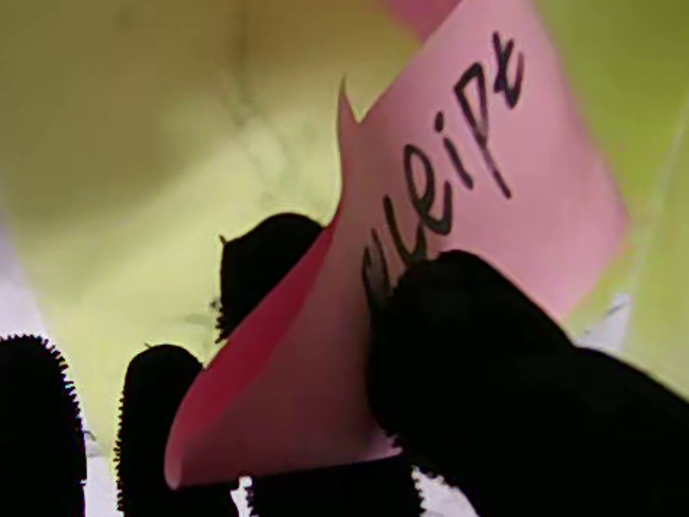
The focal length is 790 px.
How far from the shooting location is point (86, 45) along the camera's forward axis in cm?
15.6

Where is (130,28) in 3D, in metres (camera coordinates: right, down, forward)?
(-0.044, -0.047, 0.160)

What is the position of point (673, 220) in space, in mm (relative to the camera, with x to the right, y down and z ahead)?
(122, -13, 321)

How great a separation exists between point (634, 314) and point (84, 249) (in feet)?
0.845

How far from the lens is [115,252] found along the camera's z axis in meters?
0.194

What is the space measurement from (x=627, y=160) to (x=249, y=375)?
0.231 meters

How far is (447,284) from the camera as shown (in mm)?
93

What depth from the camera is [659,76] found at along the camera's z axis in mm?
270

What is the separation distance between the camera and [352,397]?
0.329 ft

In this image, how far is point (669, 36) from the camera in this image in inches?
10.19

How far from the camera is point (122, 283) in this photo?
0.660 ft

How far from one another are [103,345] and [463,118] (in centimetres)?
13.0

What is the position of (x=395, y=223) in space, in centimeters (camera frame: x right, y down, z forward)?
(0.6, -0.4, 10.9)

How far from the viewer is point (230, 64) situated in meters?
0.178

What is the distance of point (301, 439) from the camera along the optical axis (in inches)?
3.78

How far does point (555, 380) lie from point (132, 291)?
0.488ft

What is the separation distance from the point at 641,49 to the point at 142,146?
0.158 m

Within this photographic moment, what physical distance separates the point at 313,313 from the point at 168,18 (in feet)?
0.307
